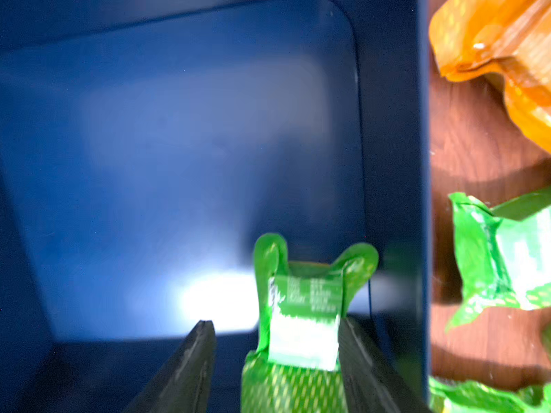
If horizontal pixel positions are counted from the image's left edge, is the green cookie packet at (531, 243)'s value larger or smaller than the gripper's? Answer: Larger
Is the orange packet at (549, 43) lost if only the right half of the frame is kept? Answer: No
